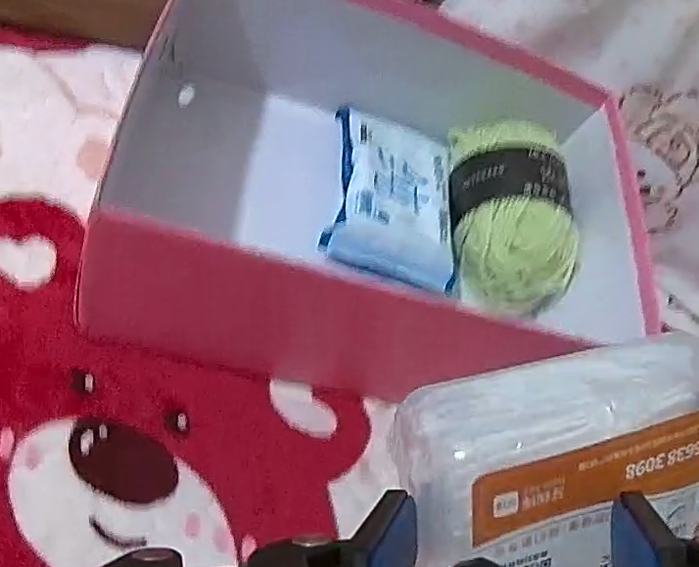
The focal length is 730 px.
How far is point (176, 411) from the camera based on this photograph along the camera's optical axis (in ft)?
1.143

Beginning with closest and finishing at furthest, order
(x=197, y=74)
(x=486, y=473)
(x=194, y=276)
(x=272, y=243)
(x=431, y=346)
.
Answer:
(x=486, y=473) → (x=194, y=276) → (x=431, y=346) → (x=272, y=243) → (x=197, y=74)

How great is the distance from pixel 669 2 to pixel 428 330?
0.286m

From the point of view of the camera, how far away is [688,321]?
1.747ft

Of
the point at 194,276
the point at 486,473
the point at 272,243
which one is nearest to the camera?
the point at 486,473

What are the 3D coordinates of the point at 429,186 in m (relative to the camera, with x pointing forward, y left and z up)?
(0.464, -0.050, 0.062)

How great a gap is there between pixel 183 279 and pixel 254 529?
123 millimetres

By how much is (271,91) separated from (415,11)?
0.376ft

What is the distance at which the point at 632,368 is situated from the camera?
15.4 centimetres

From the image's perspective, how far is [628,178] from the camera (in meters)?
0.418

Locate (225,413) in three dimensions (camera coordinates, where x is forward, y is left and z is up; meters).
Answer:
(0.360, 0.063, -0.063)

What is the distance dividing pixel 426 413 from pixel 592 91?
36.8cm

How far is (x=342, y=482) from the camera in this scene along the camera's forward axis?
365 millimetres

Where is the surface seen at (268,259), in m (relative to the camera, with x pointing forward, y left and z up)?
(0.287, 0.032, 0.010)

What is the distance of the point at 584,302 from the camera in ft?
1.402

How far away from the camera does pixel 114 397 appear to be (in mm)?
339

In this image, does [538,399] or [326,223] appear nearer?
[538,399]

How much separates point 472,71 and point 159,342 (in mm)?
254

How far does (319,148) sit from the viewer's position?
0.473 meters

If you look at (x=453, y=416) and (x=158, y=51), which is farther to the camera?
(x=158, y=51)

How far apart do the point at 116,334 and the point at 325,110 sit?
0.223 meters

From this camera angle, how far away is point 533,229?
0.422 metres

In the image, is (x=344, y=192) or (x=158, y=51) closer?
(x=158, y=51)
